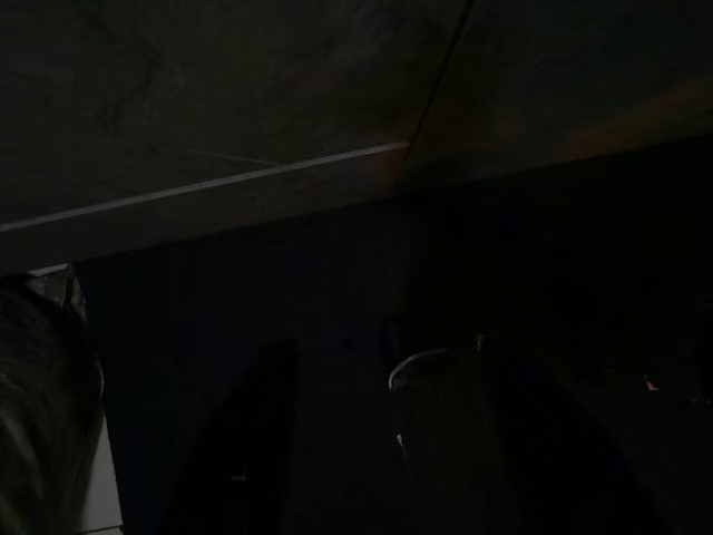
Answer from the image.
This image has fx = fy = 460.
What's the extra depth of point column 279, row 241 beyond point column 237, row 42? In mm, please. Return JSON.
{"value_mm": 481}
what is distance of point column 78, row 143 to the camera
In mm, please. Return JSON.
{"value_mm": 208}
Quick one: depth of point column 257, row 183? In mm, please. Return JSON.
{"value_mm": 361}
